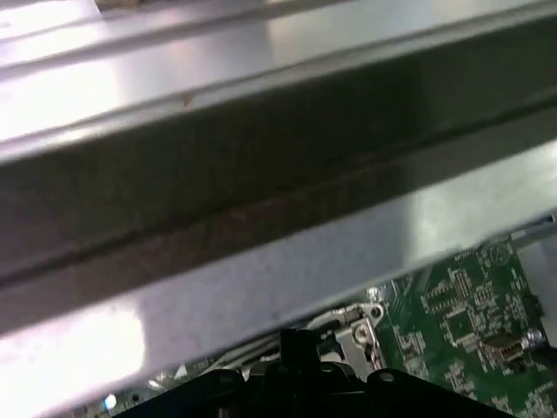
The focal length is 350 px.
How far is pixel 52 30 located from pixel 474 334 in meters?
0.29

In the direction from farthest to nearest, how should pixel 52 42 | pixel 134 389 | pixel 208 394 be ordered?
pixel 52 42, pixel 134 389, pixel 208 394

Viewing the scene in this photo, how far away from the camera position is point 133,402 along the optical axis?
0.531ft

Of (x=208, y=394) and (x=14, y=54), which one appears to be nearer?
(x=208, y=394)

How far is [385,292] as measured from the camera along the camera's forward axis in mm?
187

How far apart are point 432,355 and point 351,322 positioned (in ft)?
0.17

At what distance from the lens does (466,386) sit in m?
0.19

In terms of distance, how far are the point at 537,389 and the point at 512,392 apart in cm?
1.7

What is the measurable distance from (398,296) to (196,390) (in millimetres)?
126

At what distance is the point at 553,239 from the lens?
0.22 m

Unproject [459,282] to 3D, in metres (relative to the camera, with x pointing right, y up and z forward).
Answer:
(0.103, -0.040, 0.194)

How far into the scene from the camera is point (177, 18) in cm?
19.7

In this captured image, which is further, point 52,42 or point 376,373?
point 52,42

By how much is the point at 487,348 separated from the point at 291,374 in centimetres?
14.5

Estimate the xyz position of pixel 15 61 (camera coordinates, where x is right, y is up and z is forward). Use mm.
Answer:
(-137, 80, 180)

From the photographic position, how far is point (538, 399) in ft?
0.65

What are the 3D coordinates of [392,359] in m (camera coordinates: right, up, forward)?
(0.062, -0.078, 0.184)

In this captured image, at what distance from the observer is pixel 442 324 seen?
191mm

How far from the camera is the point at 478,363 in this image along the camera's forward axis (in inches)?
7.57

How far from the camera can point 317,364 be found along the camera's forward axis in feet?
0.38

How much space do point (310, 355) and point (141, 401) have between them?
95 millimetres

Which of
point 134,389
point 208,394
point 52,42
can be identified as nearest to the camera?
point 208,394

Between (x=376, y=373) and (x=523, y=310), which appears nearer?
(x=376, y=373)
